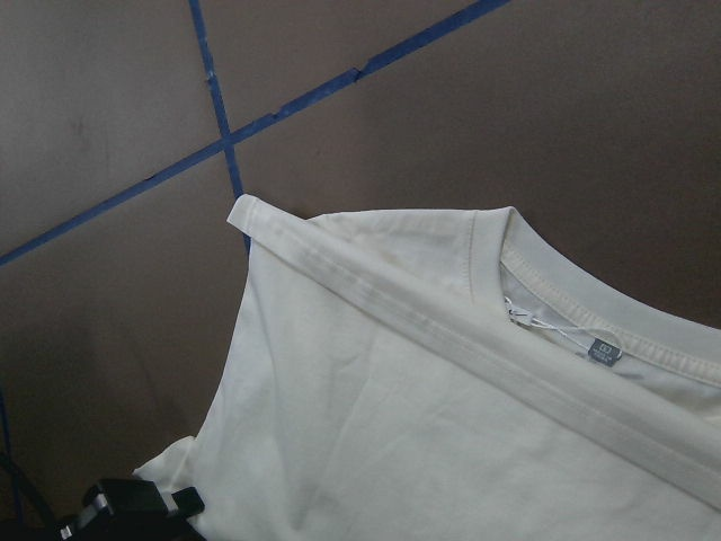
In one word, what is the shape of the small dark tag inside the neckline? Rectangular
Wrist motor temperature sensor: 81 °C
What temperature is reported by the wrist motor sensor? The wrist motor sensor reports a temperature of 81 °C.
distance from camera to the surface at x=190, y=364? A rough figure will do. 45 centimetres
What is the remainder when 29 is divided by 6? The remainder is five.
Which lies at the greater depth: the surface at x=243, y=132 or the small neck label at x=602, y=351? The surface at x=243, y=132
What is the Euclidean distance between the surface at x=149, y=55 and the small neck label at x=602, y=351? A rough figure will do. 44 centimetres
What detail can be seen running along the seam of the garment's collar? A line of stitching runs along the seam of the collar.
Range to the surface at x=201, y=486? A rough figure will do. 43 centimetres
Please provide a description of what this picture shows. A cream-coloured garment with a round collar lies on a brown surface marked with crossing blue lines, and part of a black device is visible at the lower left.
